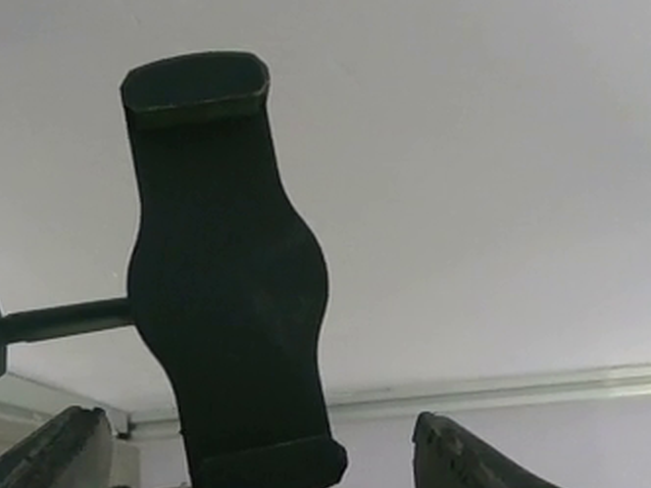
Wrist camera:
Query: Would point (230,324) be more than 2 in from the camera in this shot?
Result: Yes.
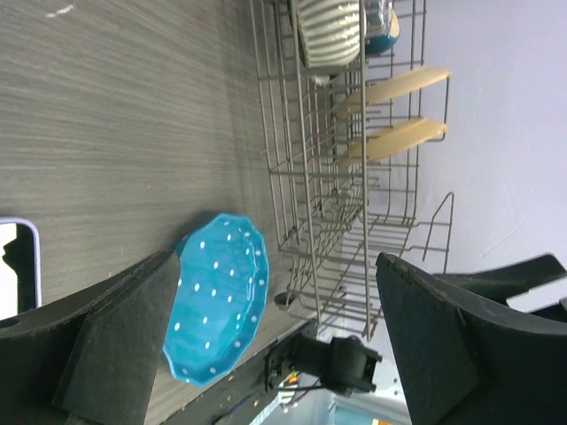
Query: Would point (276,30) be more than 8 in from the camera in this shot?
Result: Yes.
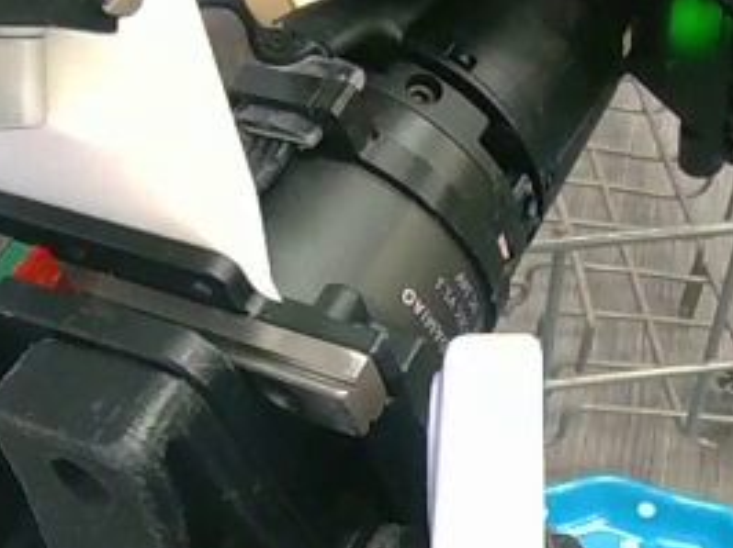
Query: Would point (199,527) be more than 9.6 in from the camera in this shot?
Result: No.
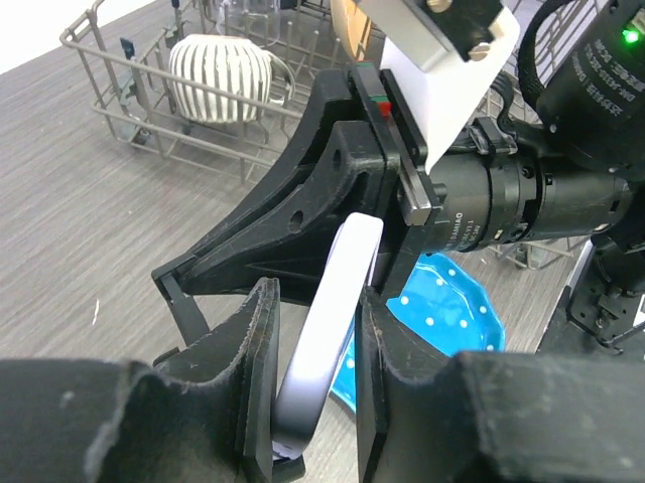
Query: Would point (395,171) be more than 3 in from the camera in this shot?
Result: Yes.
